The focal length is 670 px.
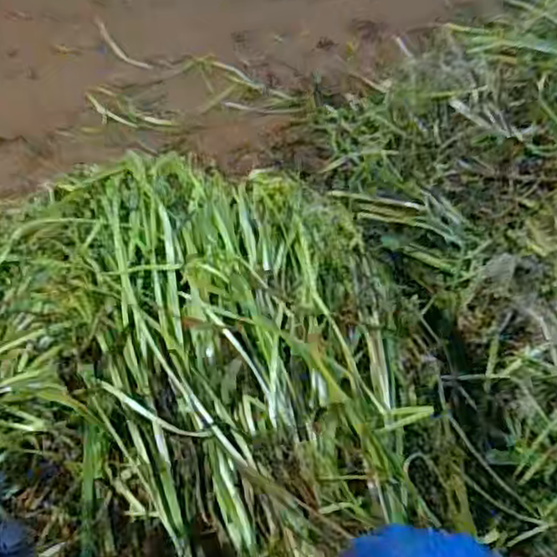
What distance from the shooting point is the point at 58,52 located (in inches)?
50.23

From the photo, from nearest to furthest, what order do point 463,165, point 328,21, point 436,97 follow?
point 463,165, point 436,97, point 328,21

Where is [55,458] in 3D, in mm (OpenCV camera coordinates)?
(-166, 134, 484)

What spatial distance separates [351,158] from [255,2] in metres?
0.61

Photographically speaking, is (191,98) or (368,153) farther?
(191,98)

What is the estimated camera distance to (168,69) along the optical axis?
1.27 m

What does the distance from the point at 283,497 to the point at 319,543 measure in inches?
1.51

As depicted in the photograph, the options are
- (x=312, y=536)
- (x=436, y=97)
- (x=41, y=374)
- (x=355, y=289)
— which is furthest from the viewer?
(x=436, y=97)

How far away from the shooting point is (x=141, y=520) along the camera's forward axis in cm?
47.0

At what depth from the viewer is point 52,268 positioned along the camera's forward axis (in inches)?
23.41

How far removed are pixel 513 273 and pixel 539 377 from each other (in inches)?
5.17

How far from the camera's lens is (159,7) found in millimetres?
1450

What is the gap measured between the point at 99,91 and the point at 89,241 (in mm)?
693

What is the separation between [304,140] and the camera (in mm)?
1170

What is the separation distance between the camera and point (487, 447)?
0.77 metres

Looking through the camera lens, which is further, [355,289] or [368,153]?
[368,153]

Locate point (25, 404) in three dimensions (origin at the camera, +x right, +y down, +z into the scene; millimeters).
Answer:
(-198, 99, 510)

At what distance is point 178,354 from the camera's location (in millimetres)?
508

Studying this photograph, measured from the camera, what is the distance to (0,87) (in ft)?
3.94

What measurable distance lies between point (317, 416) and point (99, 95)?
35.11 inches

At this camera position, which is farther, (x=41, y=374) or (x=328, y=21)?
(x=328, y=21)

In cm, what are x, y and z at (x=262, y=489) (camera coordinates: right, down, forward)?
(-1.2, 14.7, 45.8)

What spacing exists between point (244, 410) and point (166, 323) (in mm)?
100
